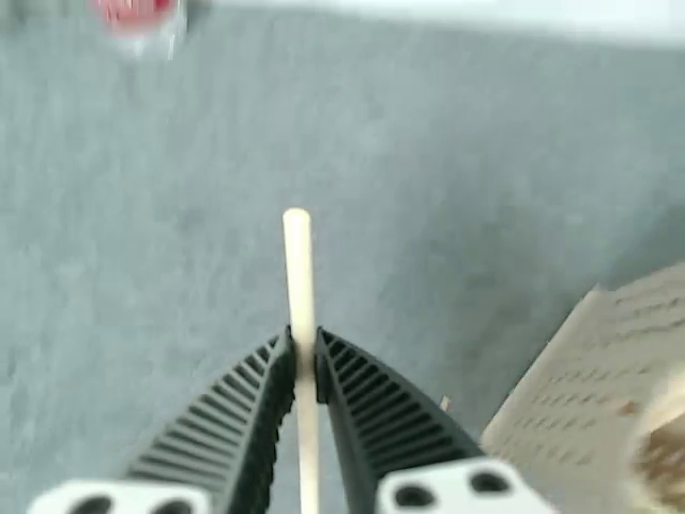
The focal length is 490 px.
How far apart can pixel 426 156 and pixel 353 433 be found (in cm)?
27.2

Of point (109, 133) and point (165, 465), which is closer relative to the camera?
point (165, 465)

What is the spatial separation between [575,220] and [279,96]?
0.713ft

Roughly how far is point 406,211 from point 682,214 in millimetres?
184

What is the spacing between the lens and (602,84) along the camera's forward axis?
34.2cm

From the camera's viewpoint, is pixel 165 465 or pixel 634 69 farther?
pixel 634 69

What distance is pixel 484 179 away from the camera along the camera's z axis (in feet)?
1.097

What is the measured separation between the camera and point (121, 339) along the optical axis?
321mm

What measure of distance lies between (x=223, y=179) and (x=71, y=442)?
0.196 m

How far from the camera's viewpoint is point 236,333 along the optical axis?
32.0 centimetres

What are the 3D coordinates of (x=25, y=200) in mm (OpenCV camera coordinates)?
(-203, -33, 325)

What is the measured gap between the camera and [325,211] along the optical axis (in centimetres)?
32.9

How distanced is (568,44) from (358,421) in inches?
13.81

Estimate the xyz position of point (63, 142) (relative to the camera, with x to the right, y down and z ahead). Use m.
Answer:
(-0.179, -0.072, 0.327)

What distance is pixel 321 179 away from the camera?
0.332m

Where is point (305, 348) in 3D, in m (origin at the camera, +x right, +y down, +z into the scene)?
(-0.007, 0.025, 0.127)

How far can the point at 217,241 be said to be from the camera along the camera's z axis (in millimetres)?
324

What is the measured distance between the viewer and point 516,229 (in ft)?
1.083

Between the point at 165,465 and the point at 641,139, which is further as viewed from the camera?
the point at 641,139

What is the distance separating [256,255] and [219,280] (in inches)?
1.14

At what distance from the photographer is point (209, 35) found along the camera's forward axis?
33.9 centimetres
